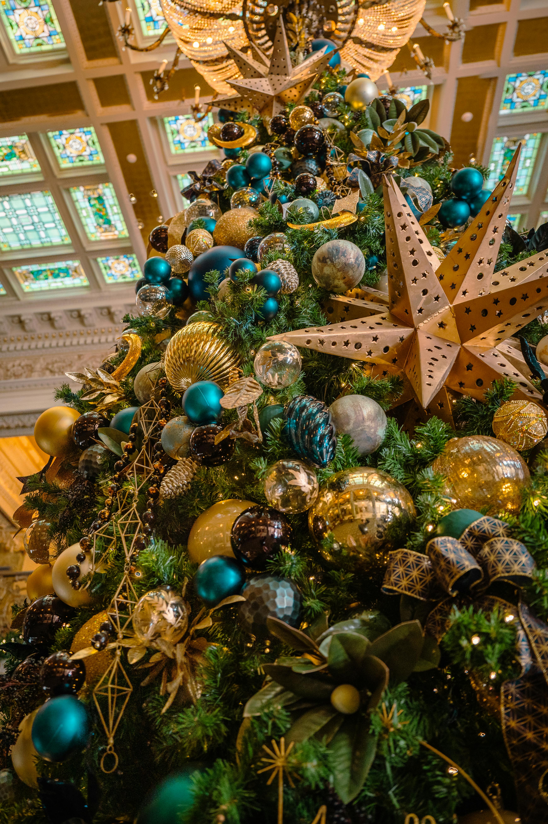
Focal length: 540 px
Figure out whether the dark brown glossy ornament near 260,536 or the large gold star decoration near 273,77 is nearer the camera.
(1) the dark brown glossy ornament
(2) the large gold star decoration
1
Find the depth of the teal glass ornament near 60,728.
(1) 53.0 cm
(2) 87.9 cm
2
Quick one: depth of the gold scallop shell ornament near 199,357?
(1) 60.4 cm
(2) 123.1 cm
2
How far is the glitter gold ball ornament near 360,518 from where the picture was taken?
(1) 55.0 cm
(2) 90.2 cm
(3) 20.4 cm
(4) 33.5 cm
2
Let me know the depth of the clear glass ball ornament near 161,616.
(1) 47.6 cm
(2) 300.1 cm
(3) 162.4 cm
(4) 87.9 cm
4
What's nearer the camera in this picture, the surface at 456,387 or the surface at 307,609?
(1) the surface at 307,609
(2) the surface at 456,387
1
